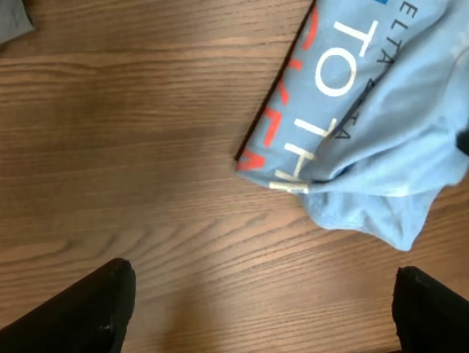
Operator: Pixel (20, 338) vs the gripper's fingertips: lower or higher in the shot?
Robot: Pixel (20, 338) is lower in the shot.
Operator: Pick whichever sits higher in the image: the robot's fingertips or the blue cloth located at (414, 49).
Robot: In the image, the blue cloth located at (414, 49) appears higher than the robot's fingertips.
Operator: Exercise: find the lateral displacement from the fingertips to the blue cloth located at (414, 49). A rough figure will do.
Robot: Best guess: 12 cm to the right.
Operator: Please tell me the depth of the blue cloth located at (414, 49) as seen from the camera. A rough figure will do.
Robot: Estimated at 31 cm.
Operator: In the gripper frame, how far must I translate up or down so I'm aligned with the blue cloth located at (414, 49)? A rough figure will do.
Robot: I'd say 1 cm up.
